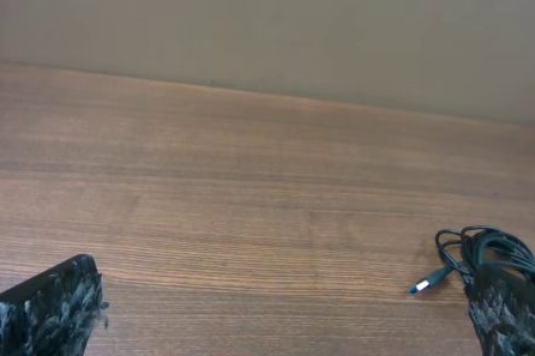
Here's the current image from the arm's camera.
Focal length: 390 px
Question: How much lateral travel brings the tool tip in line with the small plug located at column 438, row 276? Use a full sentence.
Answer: Lining my fingers up with the small plug located at column 438, row 276 takes a sideways move of 4.9 inches right.

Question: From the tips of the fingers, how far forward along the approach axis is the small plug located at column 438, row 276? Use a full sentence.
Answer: The small plug located at column 438, row 276 lies ahead of the gripper tips, along the gripper axis, by 6.8 inches.

